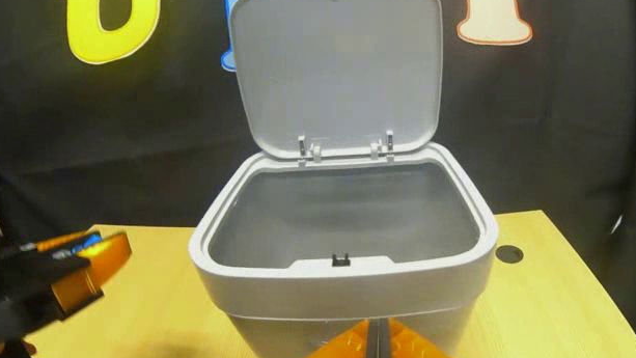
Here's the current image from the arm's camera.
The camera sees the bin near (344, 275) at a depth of 16.5 centimetres.
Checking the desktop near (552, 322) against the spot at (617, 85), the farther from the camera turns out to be the spot at (617, 85).
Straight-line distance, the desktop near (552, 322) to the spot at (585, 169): 45.7 centimetres.
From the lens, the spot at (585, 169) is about 58.5 centimetres away.
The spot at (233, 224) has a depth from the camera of 26.5 centimetres.
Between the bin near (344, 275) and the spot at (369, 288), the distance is 1.7 centimetres.
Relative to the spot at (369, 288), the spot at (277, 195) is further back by 17.7 centimetres.
